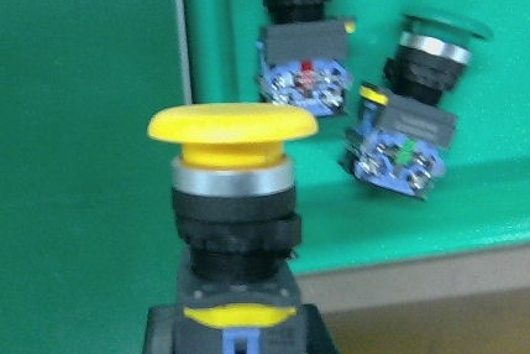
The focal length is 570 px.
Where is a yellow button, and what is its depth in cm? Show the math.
Location: (221, 136)
Edges: (151, 136), (305, 136)
Apparent size = 305 - 151 = 154 px
Physical size ≈ 3.3 cm
Distance from the camera = focal length · physical size / apparent size = 570 · 3.3 / 154 = 12.2 cm
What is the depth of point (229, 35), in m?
0.25
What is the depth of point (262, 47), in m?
0.24
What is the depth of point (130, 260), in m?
0.26
